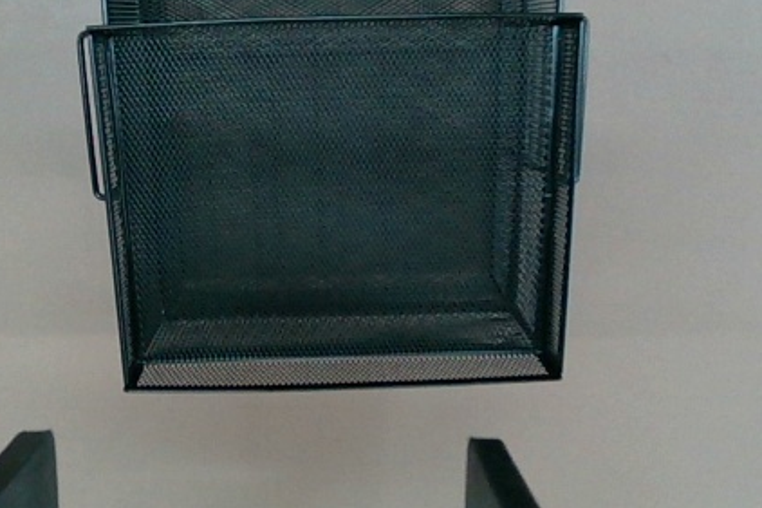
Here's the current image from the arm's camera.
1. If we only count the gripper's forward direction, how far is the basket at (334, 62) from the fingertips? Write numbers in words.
fourteen inches
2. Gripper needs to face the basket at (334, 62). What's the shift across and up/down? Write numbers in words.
one inch right, five inches up
